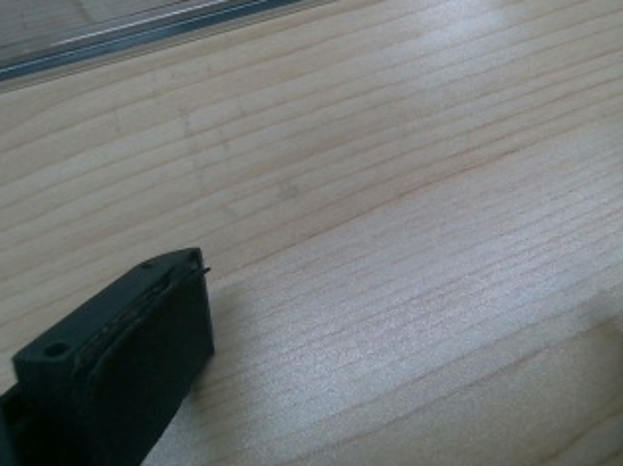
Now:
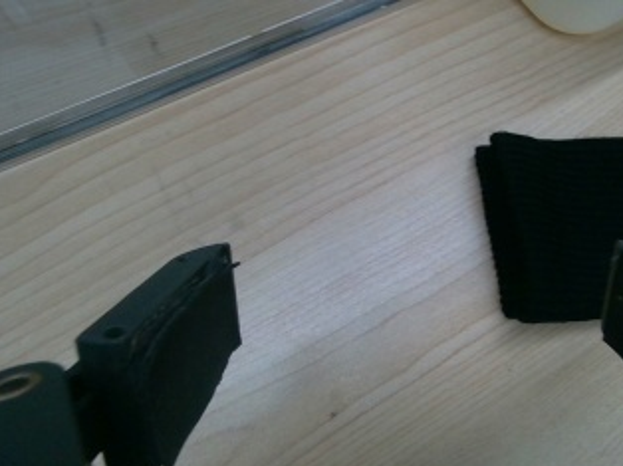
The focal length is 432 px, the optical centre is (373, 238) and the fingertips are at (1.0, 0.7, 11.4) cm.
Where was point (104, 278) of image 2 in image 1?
[82, 249]
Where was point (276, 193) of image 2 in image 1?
[351, 153]
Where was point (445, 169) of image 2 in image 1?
[604, 140]
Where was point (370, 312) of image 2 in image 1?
[493, 343]
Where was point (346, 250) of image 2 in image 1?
[452, 243]
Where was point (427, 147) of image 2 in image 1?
[574, 110]
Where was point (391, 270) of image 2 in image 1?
[527, 280]
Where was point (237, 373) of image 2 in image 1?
[260, 426]
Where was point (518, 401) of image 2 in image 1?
out of view
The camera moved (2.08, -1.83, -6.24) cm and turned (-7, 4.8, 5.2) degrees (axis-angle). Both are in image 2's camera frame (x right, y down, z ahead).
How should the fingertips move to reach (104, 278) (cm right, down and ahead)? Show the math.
Same point in image 1: (82, 249)
Lens distortion: small
Without the rotation = (82, 249) rotated by (7, -4.8, -5.2) degrees = (26, 225)
Parallax in x = 26 - 104 = -78 px
Pixels from centre = 26 - 373 = -347 px
Depth = (focal length * move right - pixels from centre * move ahead) / parallax = (432 * 2.08 - (-347) * (-6.24)) / (-78) = (898.56 - 2165.28) / (-78) = -1266.72 / (-78) = 16.2 cm
Right of the camera = (x - centre x) * depth / focal length = (104 - 373) * 16.2 / 432 = -10.1 cm
Down from the camera = (y - centre y) * depth / focal length = (278 - 238) * 16.2 / 432 = 1.5 cm
Offset = (right, down, depth) - fingertips = (-10.1, 1.5, 16.2) - (1.0, 0.7, 11.4) = (-11.1, 0.8, 4.8) cm
Between the fingers? no
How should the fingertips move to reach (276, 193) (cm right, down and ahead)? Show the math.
Same point in image 1: (351, 153)
Lens distortion: small
Without the rotation = (351, 153) rotated by (7, -4.8, -5.2) degrees = (303, 100)
Parallax in y = 100 - 193 = -93 px
Pixels from centre = 100 - 238 = -138 px
Depth = (focal length * move down - pixels from centre * move ahead) / parallax = (432 * (-1.83) - (-138) * (-6.24)) / (-93) = (-790.56 - 861.12) / (-93) = -1651.68 / (-93) = 17.8 cm
Right of the camera = (x - centre x) * depth / focal length = (276 - 373) * 17.8 / 432 = -4.0 cm
Down from the camera = (y - centre y) * depth / focal length = (193 - 238) * 17.8 / 432 = -1.9 cm
Offset = (right, down, depth) - fingertips = (-4.0, -1.9, 17.8) - (1.0, 0.7, 11.4) = (-5.0, -2.6, 6.4) cm
Between the fingers? no
